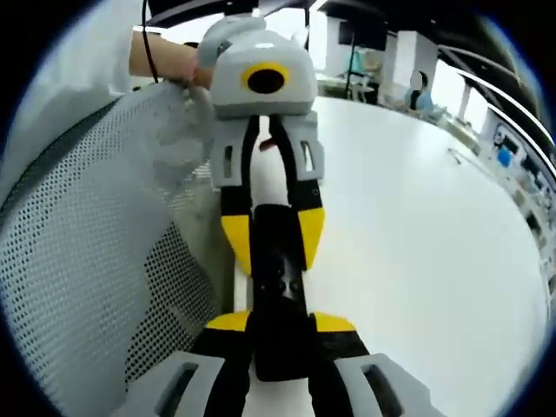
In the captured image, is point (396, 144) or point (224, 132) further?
point (396, 144)

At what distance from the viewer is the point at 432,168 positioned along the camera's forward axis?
0.288 meters

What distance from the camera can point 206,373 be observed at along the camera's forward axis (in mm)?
43

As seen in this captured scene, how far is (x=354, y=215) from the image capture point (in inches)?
7.62

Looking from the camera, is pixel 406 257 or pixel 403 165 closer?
pixel 406 257

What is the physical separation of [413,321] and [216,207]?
0.234 meters

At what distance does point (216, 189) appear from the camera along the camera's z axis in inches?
5.40

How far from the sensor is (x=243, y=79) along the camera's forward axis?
0.285ft

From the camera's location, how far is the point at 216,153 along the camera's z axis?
0.134 m

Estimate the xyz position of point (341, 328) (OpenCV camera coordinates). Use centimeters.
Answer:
(3.2, 5.3, 8.0)

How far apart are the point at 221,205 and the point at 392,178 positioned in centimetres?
25.6

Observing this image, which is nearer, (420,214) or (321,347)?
(321,347)

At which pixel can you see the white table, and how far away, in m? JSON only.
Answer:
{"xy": [417, 243], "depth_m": 0.167}

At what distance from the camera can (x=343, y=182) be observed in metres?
0.233

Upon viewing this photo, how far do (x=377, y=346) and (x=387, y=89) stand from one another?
12.381ft

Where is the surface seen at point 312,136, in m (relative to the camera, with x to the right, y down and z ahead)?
(0.027, -0.071, 0.136)

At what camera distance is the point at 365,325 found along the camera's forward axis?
0.119 metres

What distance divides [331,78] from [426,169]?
2.163m
